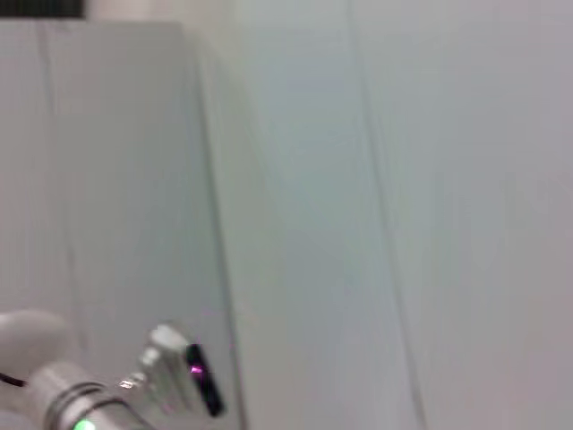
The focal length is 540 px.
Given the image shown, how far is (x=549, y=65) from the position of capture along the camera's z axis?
1.575ft

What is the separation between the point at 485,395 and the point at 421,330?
0.361 feet

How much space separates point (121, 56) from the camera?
4.441ft

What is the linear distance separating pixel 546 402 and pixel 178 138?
1.072 m

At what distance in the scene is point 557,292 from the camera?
0.501m

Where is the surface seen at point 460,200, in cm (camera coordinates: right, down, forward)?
(18.3, -1.8, 59.3)

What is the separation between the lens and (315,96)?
0.838m

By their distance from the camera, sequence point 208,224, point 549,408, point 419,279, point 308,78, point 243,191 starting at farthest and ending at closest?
point 208,224
point 243,191
point 308,78
point 419,279
point 549,408

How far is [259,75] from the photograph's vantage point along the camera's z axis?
1.013m

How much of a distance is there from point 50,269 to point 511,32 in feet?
3.740

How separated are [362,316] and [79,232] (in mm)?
807

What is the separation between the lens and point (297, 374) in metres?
1.024

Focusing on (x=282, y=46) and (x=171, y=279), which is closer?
(x=282, y=46)

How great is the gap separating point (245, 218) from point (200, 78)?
39.7 cm

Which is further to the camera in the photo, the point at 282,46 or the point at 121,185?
the point at 121,185

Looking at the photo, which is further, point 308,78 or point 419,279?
point 308,78

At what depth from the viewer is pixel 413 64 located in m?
0.633

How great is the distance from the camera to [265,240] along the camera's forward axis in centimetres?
108.6

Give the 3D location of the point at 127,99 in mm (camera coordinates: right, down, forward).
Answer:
(-408, -290, 1351)

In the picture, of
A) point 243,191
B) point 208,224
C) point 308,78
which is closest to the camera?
point 308,78

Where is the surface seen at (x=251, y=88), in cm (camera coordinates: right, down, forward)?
(-8.0, -24.9, 105.1)

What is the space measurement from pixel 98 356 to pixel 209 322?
0.888 feet

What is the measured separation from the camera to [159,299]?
53.12 inches
